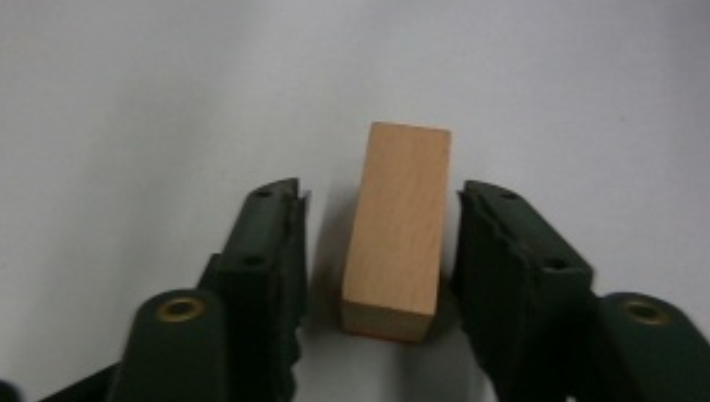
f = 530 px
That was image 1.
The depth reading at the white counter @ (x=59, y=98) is 13.2 centimetres.
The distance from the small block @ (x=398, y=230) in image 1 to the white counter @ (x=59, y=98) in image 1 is 9.8 centimetres.
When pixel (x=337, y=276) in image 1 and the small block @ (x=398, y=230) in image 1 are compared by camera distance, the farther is pixel (x=337, y=276) in image 1.
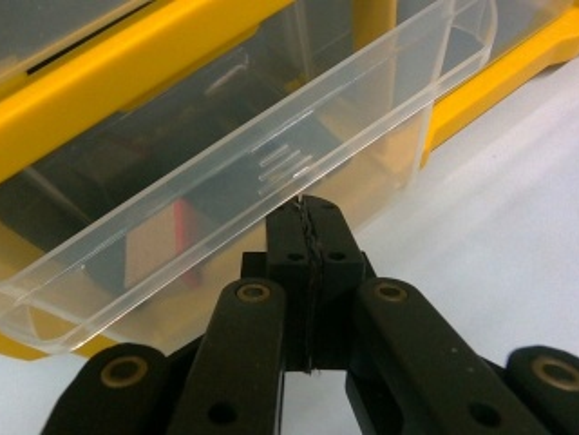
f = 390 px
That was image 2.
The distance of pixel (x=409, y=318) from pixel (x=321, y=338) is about 2.0 centimetres.
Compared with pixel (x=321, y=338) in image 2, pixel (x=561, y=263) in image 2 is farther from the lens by 7.8 centimetres.
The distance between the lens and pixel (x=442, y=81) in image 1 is 13.6 centimetres.
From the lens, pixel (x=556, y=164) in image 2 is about 17.8 centimetres away.
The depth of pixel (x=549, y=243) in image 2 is 16.2 centimetres.
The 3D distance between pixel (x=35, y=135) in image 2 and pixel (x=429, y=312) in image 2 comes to 7.9 centimetres.
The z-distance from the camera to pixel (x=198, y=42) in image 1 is 14.1 centimetres.
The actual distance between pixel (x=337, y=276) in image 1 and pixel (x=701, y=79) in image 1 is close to 10.6 centimetres.
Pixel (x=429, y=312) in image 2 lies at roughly 6.7 centimetres from the camera.
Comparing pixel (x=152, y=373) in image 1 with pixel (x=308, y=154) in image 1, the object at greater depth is pixel (x=308, y=154) in image 1.
